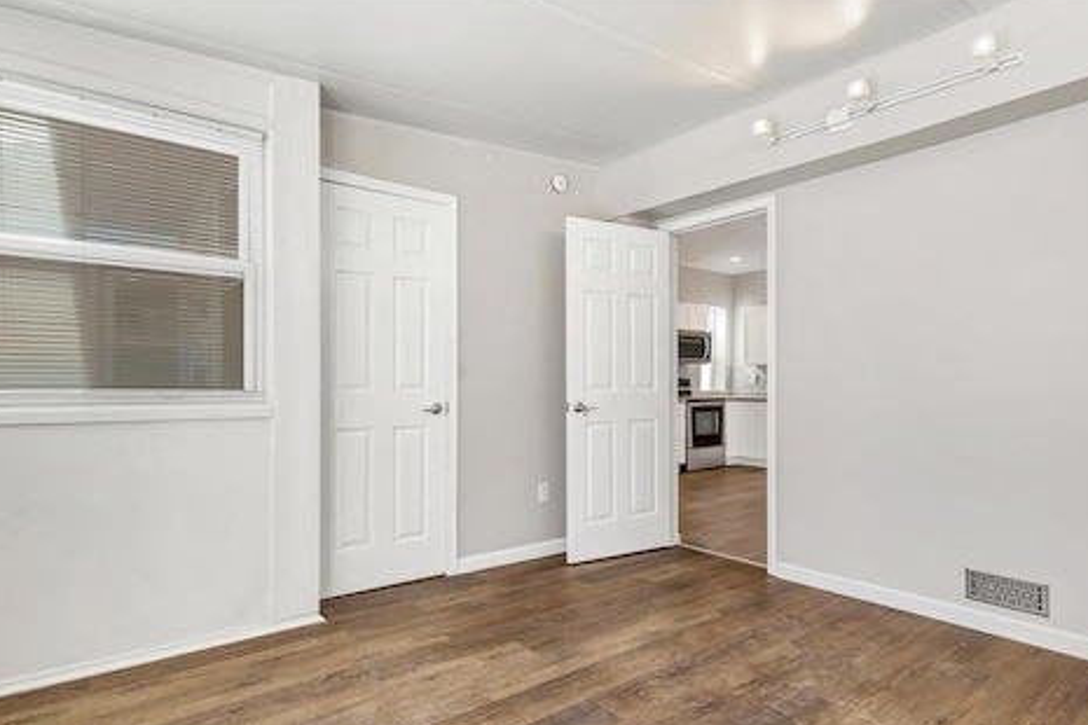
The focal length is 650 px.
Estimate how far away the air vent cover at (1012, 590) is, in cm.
273.8
